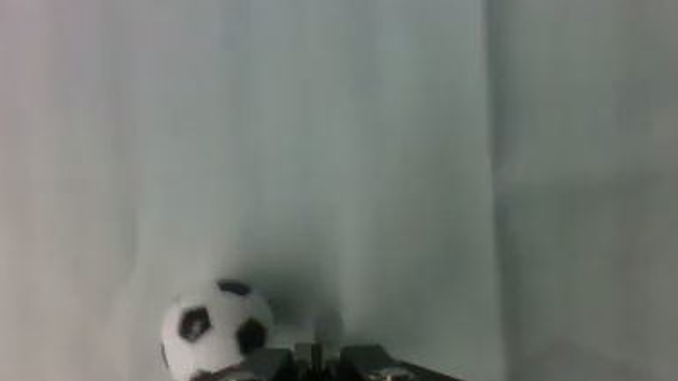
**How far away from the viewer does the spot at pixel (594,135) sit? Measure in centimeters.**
24.3 centimeters

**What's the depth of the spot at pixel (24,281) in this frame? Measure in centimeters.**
27.4 centimeters

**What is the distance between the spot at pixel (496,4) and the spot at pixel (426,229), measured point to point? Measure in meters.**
0.072 meters

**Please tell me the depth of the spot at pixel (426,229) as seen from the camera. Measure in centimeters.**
25.5 centimeters

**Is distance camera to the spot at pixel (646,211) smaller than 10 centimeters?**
nope

